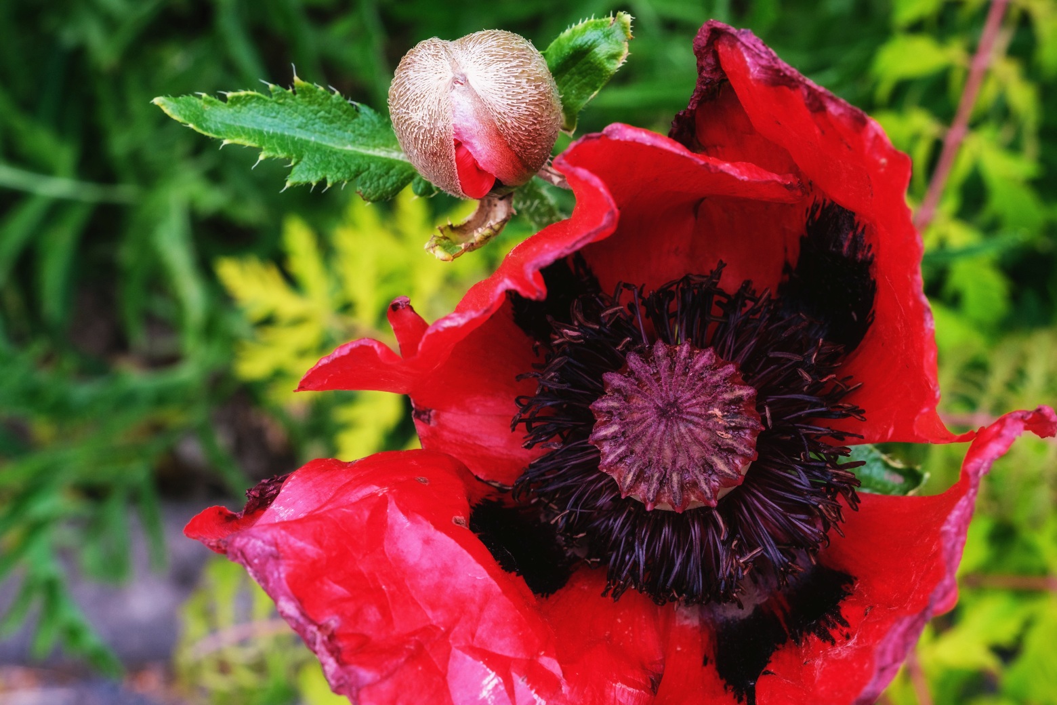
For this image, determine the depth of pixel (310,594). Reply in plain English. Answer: Along the camera's viewing axis, pixel (310,594) is 0.182 meters out.
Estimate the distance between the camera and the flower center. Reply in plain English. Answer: From the lens, the flower center is about 0.203 meters away.
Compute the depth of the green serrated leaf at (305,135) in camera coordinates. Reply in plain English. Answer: From the lens, the green serrated leaf at (305,135) is about 0.198 meters away.
